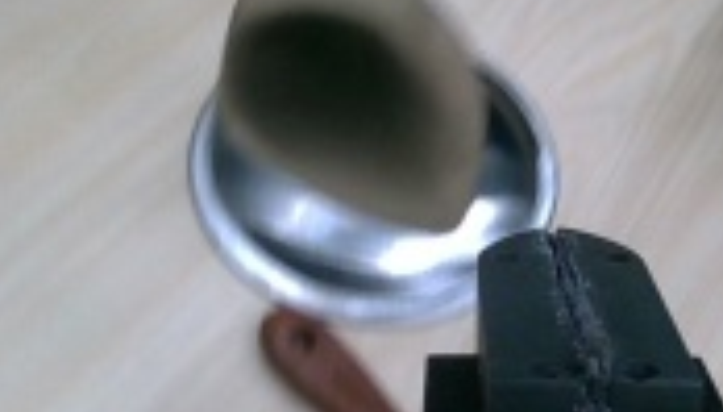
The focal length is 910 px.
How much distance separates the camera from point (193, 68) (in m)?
0.398

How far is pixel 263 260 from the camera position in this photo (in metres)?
0.342

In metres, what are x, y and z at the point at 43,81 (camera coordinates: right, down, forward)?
(-0.128, -0.050, 0.389)

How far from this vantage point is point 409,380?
1.060ft

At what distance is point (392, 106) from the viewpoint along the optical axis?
235 mm

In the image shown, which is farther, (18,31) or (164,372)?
(18,31)

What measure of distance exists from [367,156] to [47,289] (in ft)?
0.490

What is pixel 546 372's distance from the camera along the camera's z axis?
0.080m

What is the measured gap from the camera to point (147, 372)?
321 millimetres

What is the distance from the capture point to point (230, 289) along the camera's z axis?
341 mm

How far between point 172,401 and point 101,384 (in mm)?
25

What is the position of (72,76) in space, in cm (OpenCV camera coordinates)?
(-11.7, -5.2, 39.1)

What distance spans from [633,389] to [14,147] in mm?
335

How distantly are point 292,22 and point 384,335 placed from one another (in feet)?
0.458

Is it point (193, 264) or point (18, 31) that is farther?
point (18, 31)

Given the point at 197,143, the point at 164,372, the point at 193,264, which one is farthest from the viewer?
the point at 197,143

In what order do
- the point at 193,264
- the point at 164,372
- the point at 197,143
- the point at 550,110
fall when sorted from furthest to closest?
the point at 550,110
the point at 197,143
the point at 193,264
the point at 164,372

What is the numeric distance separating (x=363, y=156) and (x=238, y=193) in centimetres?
11.6

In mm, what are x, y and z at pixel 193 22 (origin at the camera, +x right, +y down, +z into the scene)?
(-72, -80, 411)

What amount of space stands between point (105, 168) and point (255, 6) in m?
0.158

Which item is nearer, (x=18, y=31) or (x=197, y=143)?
(x=197, y=143)

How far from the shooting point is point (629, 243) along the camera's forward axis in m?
0.361

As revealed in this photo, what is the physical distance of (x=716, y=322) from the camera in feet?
1.126
